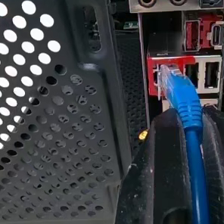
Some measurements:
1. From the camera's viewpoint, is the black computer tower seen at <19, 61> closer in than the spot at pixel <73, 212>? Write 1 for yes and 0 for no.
1
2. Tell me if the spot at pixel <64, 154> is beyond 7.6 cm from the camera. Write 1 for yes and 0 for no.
1
